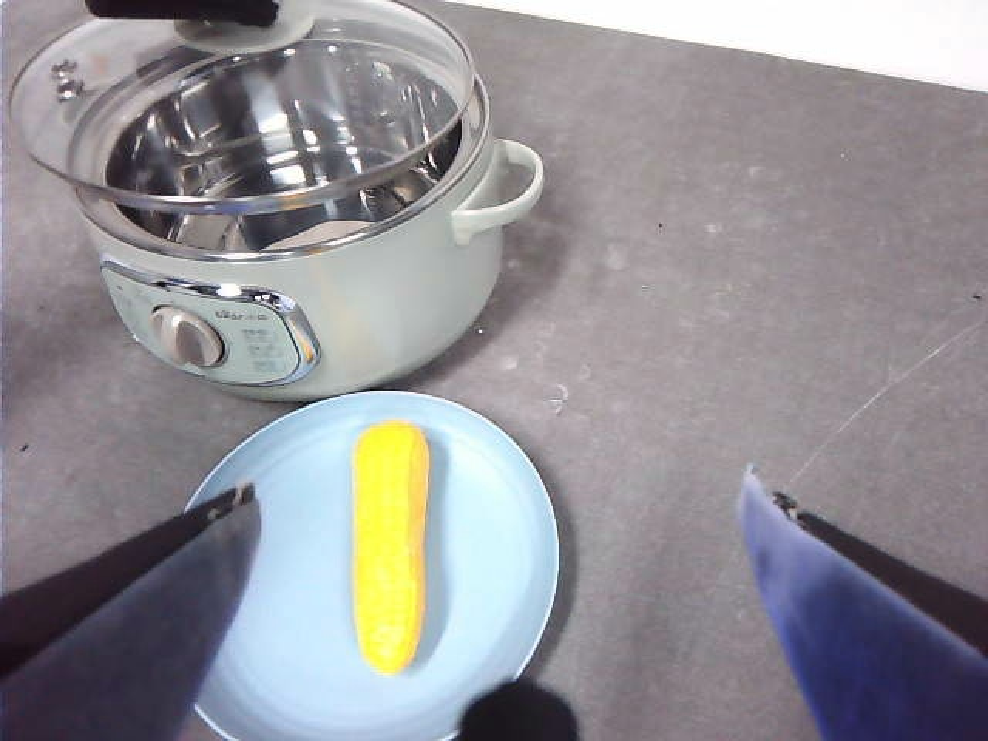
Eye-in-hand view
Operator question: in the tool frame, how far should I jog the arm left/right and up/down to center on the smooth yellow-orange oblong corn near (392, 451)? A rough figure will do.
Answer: Left by 6 cm; down by 10 cm.
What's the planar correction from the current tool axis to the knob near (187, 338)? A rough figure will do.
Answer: Left by 16 cm; down by 4 cm.
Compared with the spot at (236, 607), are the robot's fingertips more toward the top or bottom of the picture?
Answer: Top.
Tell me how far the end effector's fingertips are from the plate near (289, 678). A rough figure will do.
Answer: Approximately 26 cm.
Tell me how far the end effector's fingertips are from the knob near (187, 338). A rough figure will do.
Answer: Approximately 28 cm.
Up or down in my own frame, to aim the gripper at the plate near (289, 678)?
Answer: Down.
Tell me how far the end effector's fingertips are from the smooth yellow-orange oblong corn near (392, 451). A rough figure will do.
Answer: Approximately 24 cm.
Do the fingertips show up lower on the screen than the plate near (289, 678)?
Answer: No.
